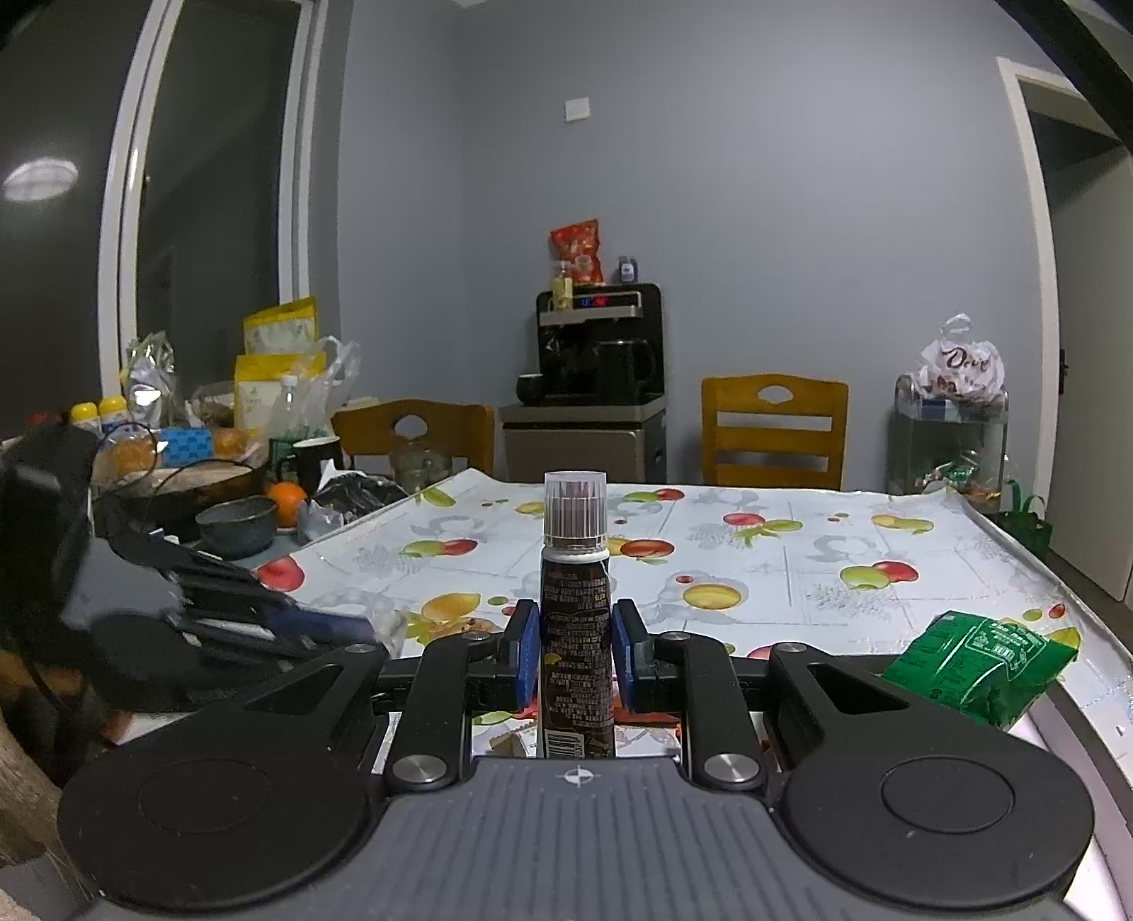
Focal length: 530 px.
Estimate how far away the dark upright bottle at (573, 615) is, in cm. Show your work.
Physical size ≈ 1.7 cm
Opposite edges: (540, 615), (610, 615)
Size in the image = 610 - 540 = 70 px
Depth = focal length · physical size / size in the image = 530 · 1.7 / 70 = 12.9 cm
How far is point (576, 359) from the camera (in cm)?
160.6
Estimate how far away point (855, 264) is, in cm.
134.4
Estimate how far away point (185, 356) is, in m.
1.019
